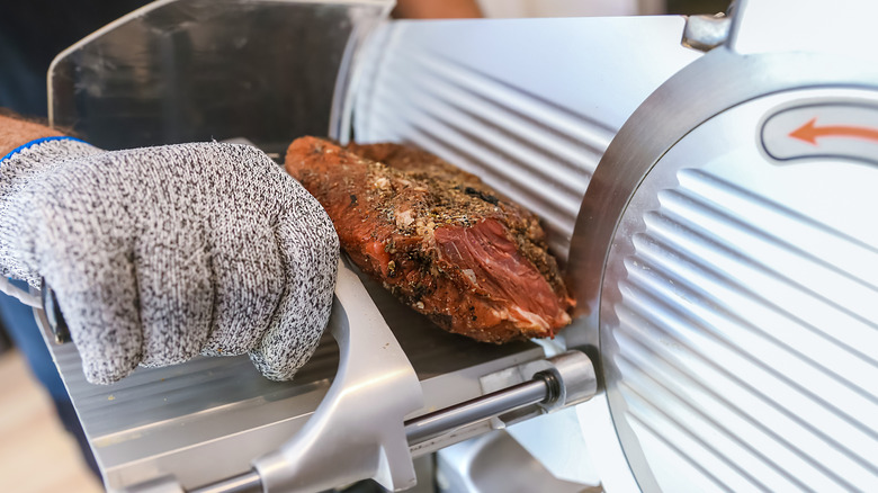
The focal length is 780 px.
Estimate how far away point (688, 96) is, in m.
0.371
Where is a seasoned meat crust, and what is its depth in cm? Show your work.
Pixel: (437, 239)
Edges: (293, 142), (565, 324)
Size in the image = √((565 − 293)² + (324 − 142)²) = 327 px
Physical size ≈ 18.0 cm
Depth = focal length × physical size ÷ size in the image = 780 × 18.0 ÷ 327 = 42.9 cm
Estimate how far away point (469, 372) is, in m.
0.432
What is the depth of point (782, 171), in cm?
34.0
